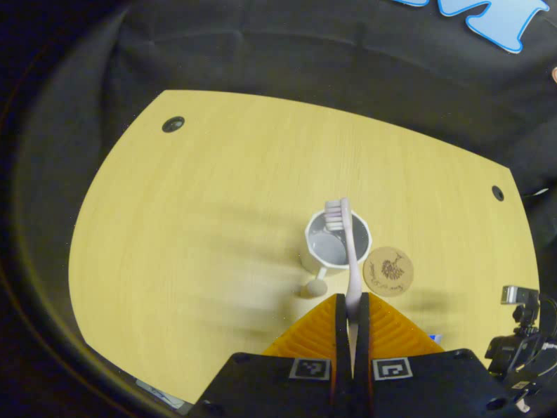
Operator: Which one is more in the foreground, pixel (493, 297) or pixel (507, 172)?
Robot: pixel (493, 297)
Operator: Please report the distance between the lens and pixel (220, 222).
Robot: approx. 384mm
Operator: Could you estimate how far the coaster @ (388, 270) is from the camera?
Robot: approx. 344mm
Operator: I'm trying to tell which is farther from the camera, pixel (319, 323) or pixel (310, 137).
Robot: pixel (310, 137)
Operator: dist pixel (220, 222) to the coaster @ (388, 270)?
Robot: approx. 305mm
